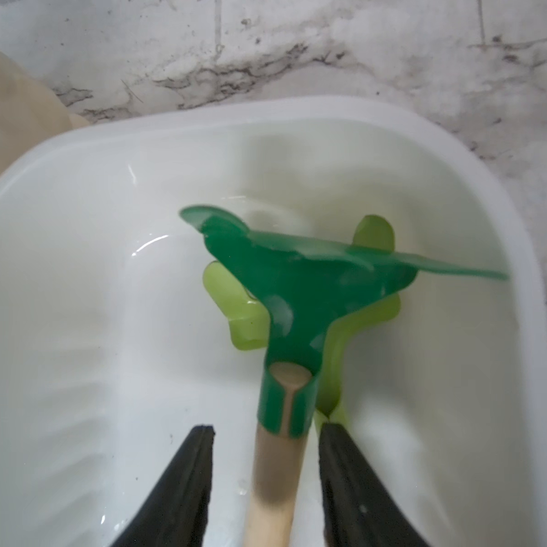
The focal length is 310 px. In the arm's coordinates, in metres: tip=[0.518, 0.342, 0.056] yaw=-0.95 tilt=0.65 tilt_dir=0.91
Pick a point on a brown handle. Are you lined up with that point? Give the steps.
Brown handle: pixel (279, 452)
Where the gripper would land, going straight down: (260, 446)
Error right in the image ~ 0.006 m
Error up in the image ~ 0.000 m
Image right, in the arm's axes = (cos(yaw), sin(yaw)) = (cos(-0.95), sin(-0.95)) = (0.582, -0.813)
Image up, in the arm's axes = (-sin(yaw), cos(yaw)) = (0.813, 0.582)
Move = error right * image right + error up * image up = 0.006 * (0.582, -0.813) + 0.000 * (0.813, 0.582) = (0.003, -0.005) m
Target = tip + move = (0.518, 0.342) + (0.003, -0.005) = (0.521, 0.337) m
Length of the move = sqrt(0.003**2 + (-0.005)**2) = 0.006 m
Lined up (within 0.02 m)? 0.006 < 0.02, so yes
